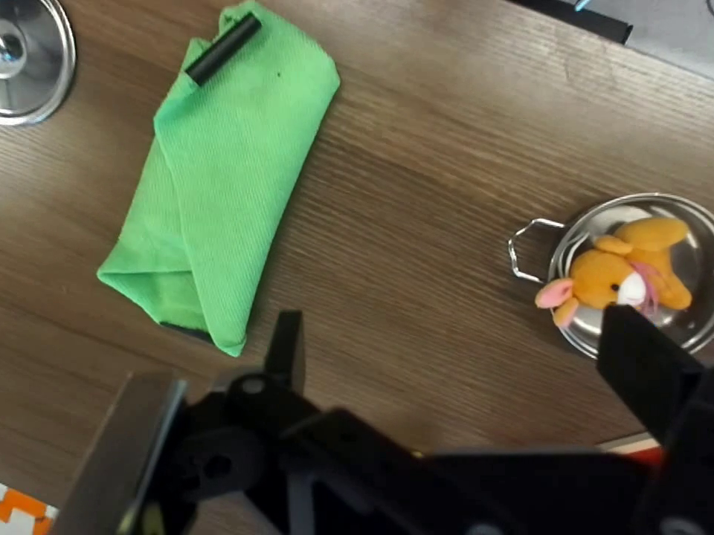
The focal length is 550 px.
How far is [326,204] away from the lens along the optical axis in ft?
1.157

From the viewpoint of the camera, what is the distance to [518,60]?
32.3 cm

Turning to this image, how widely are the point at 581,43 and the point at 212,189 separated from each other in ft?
0.767

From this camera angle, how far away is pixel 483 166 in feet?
1.098

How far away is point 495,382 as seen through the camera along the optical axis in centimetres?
35.9

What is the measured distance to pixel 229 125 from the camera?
13.24 inches

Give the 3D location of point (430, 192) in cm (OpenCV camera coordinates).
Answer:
(4.6, -4.7, 34.0)

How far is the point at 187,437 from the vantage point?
107 mm

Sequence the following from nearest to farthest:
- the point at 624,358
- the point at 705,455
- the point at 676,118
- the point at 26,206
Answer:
1. the point at 705,455
2. the point at 624,358
3. the point at 676,118
4. the point at 26,206

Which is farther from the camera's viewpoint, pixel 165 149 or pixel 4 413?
pixel 4 413

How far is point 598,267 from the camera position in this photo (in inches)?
11.75

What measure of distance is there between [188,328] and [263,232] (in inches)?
3.43

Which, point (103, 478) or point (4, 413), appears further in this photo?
point (4, 413)

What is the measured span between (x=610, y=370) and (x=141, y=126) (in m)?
0.326

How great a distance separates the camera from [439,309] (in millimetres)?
355

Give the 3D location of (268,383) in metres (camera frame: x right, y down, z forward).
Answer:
(-0.019, 0.024, 0.115)

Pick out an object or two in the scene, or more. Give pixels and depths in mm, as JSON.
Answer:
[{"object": "orange plush toy", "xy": [603, 278], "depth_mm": 297}]

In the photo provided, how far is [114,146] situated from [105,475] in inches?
13.00
